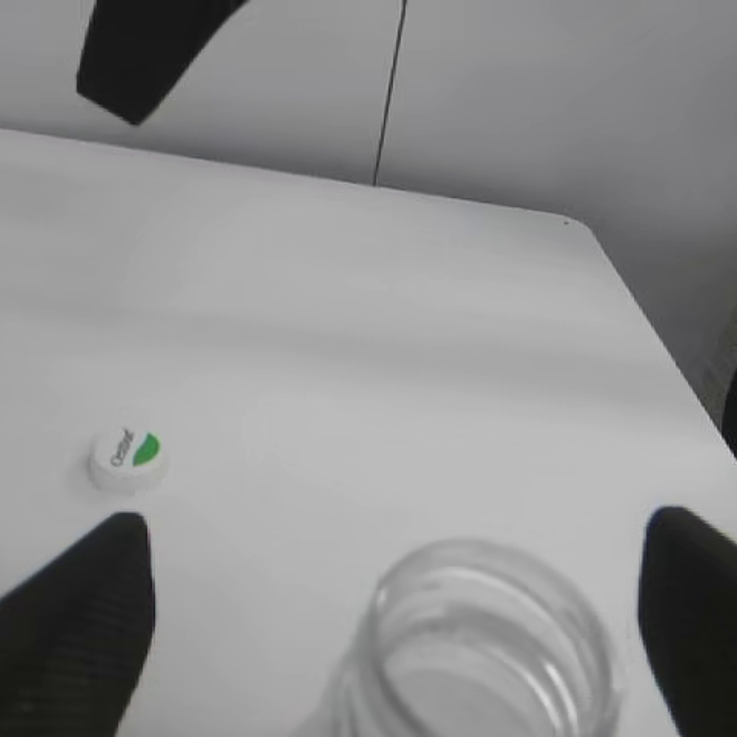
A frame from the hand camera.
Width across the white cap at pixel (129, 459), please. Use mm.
approximately 30 millimetres
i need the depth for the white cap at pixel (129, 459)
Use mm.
approximately 309 millimetres
